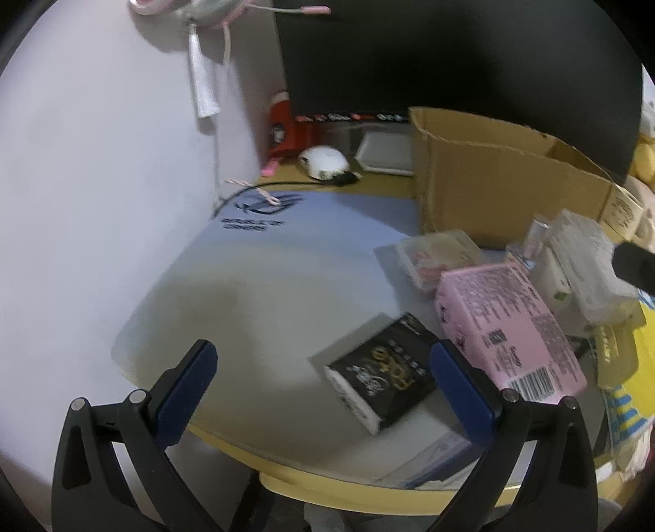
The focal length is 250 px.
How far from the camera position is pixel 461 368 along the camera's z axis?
0.260ft

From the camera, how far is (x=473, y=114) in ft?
0.796

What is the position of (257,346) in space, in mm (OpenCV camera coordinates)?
(-47, 54, 168)

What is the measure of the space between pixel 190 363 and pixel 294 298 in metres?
0.119

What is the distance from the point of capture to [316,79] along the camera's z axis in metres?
0.263

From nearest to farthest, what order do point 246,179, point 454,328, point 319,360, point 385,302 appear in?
1. point 454,328
2. point 319,360
3. point 385,302
4. point 246,179

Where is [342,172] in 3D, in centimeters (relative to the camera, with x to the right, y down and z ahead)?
(2.8, -14.4, 35.7)

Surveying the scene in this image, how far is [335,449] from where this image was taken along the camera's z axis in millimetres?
112

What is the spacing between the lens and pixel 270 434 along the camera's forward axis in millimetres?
121

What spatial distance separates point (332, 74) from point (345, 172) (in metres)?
0.149

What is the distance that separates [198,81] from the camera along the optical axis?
23.9 centimetres

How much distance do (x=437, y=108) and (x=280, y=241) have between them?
26.1 cm

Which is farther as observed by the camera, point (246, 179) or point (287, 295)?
point (246, 179)

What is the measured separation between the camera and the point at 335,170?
0.356 meters

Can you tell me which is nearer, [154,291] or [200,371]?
[200,371]

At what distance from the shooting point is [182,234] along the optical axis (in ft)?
0.979

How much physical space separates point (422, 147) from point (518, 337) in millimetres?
169

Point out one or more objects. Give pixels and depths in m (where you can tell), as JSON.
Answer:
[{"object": "grey desk mat", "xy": [254, 278], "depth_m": 0.219}, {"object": "open cardboard box", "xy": [491, 184], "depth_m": 0.167}, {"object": "white mouse", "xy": [324, 163], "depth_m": 0.358}, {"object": "pink barcoded box", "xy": [508, 327], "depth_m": 0.108}, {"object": "yellow desk", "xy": [328, 483], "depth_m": 0.098}, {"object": "clear-lidded pale container", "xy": [440, 256]}]
